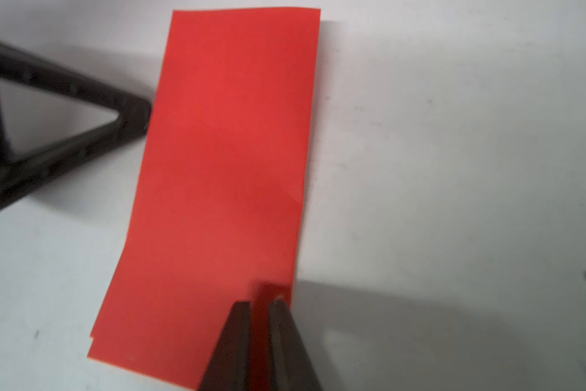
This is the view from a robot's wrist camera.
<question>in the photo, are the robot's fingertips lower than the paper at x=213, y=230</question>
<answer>Yes.</answer>
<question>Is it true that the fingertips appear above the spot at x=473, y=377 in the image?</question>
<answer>Yes.</answer>
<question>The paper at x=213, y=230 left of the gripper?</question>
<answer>Yes.</answer>
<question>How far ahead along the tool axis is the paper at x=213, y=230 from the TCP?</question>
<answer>2.4 cm.</answer>
